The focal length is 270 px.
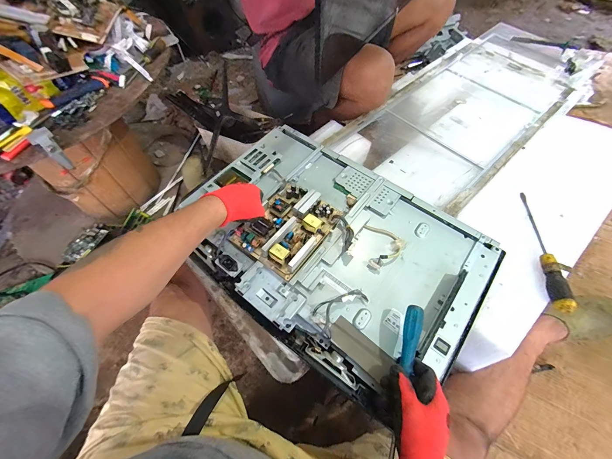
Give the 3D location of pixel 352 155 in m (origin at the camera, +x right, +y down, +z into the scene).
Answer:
(0.134, -0.213, 0.775)

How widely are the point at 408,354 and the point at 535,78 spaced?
1.06 metres

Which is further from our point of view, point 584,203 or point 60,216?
point 60,216

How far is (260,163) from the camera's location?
0.67m

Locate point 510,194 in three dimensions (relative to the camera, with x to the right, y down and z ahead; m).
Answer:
(0.515, -0.088, 0.682)

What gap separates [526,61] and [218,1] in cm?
151.8

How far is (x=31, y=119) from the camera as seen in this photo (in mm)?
532

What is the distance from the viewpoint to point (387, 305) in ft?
1.67

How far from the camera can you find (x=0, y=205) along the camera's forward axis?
3.467 ft

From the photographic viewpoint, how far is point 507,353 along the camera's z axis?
19.44 inches

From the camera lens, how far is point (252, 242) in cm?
54.1

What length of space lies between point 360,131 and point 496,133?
0.40m

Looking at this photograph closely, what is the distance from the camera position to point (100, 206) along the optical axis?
904 mm

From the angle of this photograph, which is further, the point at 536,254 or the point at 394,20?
the point at 394,20

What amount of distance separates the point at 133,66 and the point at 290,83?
532 millimetres

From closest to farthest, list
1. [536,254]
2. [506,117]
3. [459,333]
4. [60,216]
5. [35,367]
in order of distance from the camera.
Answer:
1. [35,367]
2. [459,333]
3. [536,254]
4. [506,117]
5. [60,216]

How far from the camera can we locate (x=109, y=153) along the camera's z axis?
816 mm

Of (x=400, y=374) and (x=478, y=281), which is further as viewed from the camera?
(x=478, y=281)

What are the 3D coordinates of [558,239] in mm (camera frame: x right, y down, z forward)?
(550, 21, 590)

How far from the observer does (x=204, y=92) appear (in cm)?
133.6

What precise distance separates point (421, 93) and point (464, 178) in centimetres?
37.0

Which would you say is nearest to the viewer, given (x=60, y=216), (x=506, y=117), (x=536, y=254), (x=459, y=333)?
(x=459, y=333)

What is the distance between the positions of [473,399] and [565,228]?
0.43 metres
